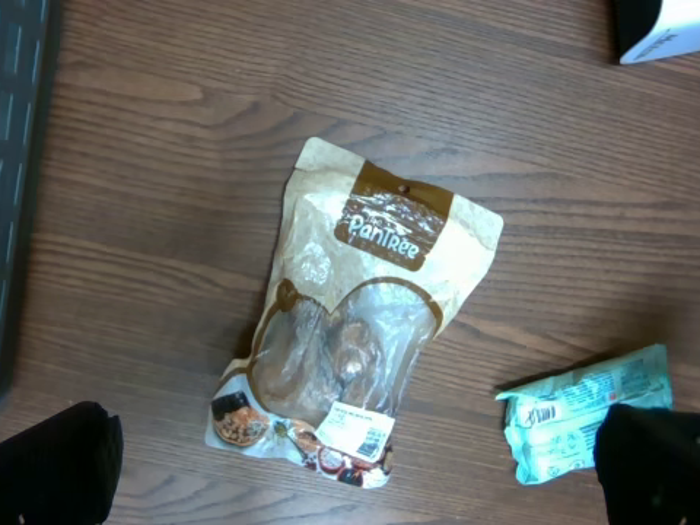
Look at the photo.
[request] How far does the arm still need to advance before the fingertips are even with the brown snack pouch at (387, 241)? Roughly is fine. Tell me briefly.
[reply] 24 centimeters from the fingertips.
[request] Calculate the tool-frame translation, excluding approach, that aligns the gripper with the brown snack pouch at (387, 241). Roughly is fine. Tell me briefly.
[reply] It's 3 centimeters to the right and 6 centimeters down.
